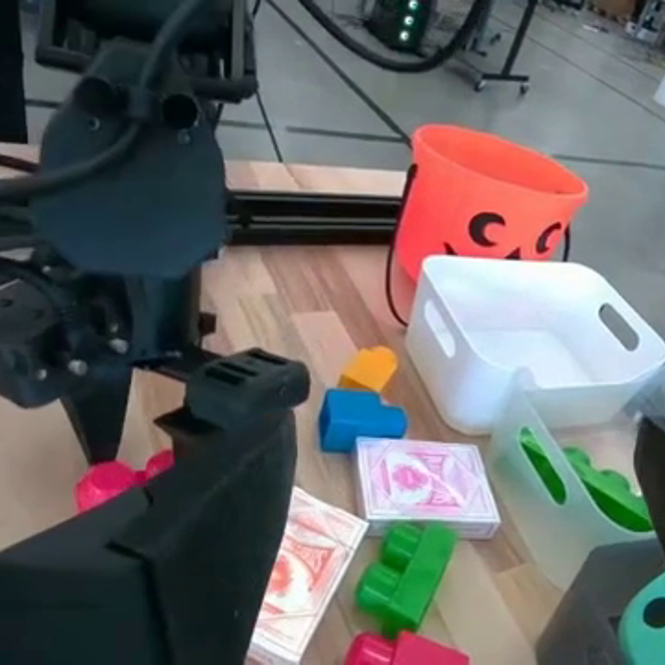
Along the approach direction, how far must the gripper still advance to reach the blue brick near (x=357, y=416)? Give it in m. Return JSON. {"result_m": 0.269}
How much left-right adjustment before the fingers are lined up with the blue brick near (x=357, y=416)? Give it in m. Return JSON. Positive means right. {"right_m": -0.049}
